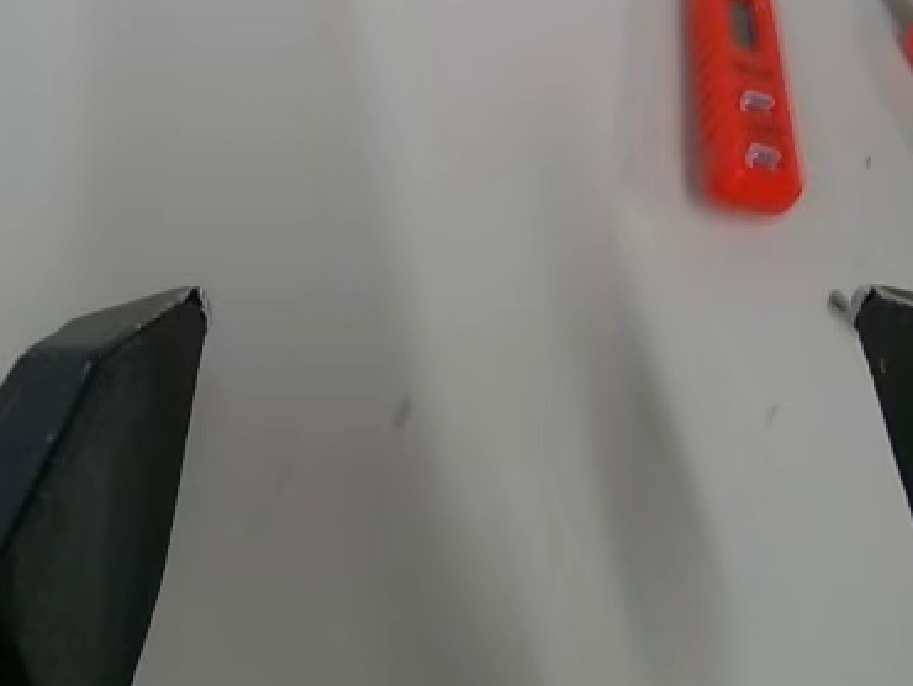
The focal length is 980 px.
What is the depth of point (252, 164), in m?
0.147
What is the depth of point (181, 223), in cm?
14.1
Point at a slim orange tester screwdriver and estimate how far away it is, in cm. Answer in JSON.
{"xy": [743, 132], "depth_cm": 16.2}
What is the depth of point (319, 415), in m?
0.131
